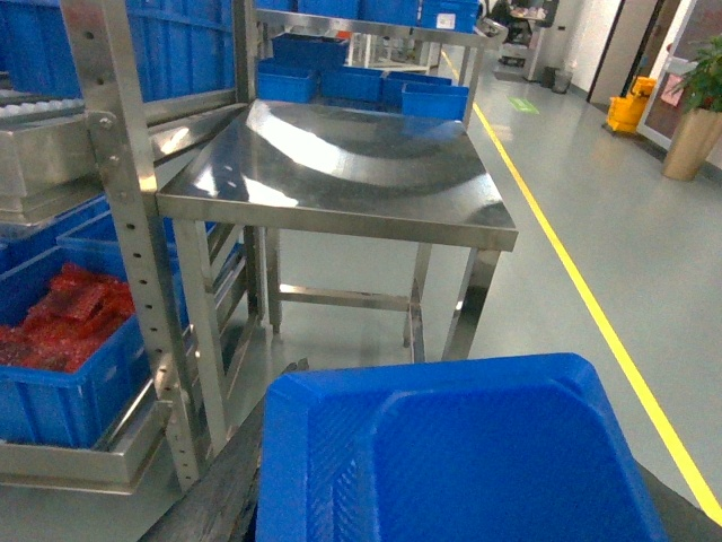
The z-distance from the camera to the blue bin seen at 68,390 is 0.717 m.
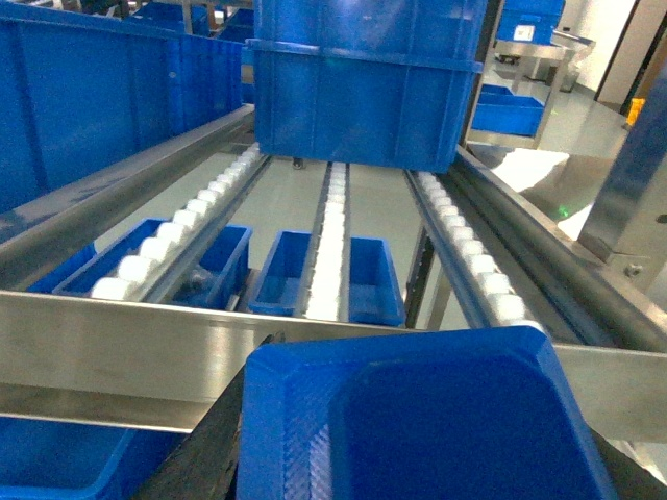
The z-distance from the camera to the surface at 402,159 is 0.673 m.
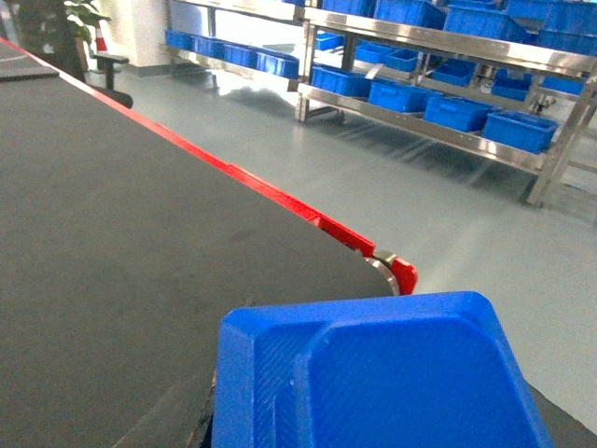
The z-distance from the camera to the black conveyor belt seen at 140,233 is 0.501 m.
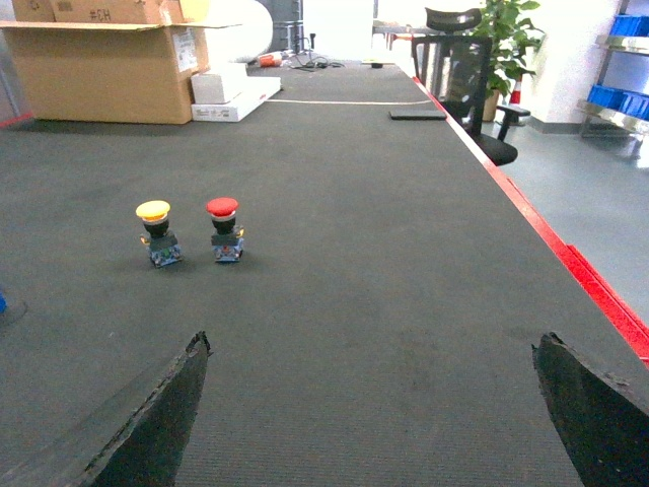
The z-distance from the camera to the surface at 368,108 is 1.341 m.
